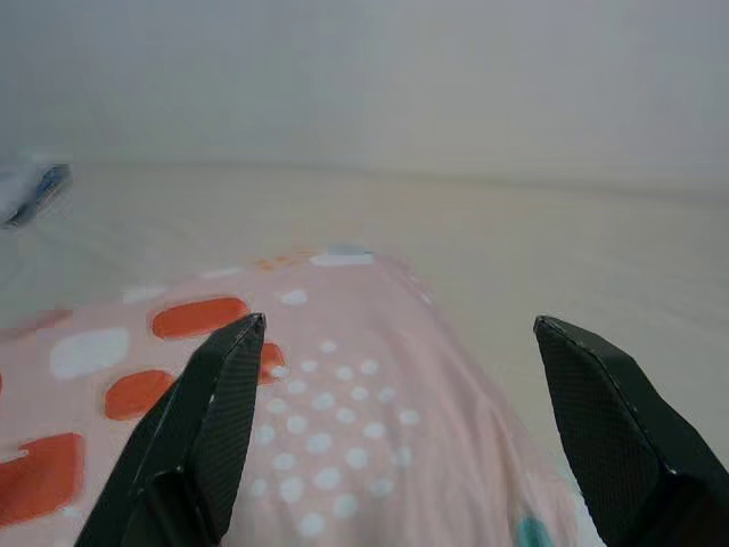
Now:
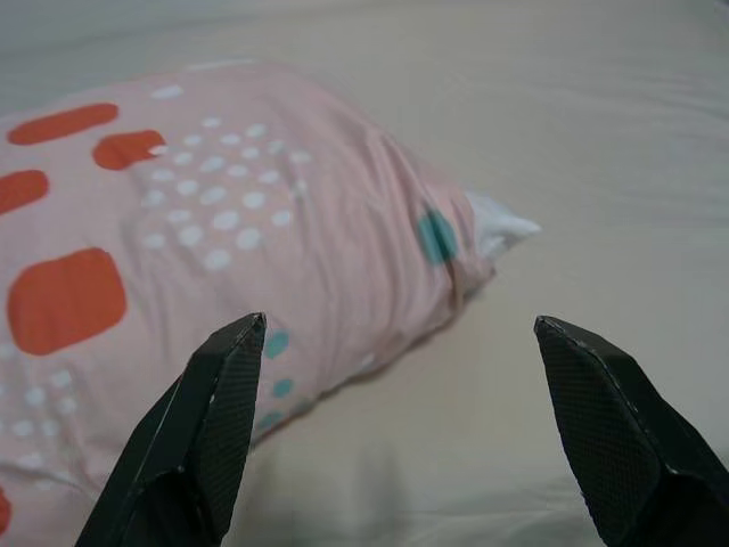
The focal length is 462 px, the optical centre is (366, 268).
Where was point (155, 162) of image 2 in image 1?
[271, 386]
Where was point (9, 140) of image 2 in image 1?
[150, 327]
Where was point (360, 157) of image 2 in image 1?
[467, 426]
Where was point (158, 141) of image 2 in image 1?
[278, 360]
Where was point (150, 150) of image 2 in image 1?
[269, 371]
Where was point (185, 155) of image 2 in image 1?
[299, 383]
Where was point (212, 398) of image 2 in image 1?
on the gripper
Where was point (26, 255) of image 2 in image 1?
hidden
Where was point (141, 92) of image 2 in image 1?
[269, 291]
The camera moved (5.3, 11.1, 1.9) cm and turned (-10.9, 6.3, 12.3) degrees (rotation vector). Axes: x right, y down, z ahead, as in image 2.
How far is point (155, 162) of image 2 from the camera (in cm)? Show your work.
Match in image 1: (271, 386)
Lens distortion: small
Corrected for the turn = (271, 386) rotated by (10.9, -6.3, -12.3) degrees = (239, 321)
Parallax in y = 321 - 162 = 159 px
Pixels from centre = 321 - 268 = 53 px
Depth = (focal length · move down - pixels from centre · move ahead) / parallax = (462 · 11.1 - 53 · 1.9) / 159 = (5128.2 - 100.7) / 159 = 5027.5 / 159 = 31.6 cm
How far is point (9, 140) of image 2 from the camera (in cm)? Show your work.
Match in image 1: (150, 327)
Lens distortion: small
Corrected for the turn = (150, 327) rotated by (10.9, -6.3, -12.3) degrees = (98, 292)
Parallax in y = 292 - 140 = 152 px
Pixels from centre = 292 - 268 = 24 px
Depth = (focal length · move down - pixels from centre · move ahead) / parallax = (462 · 11.1 - 24 · 1.9) / 152 = (5128.2 - 45.6) / 152 = 5082.6 / 152 = 33.4 cm
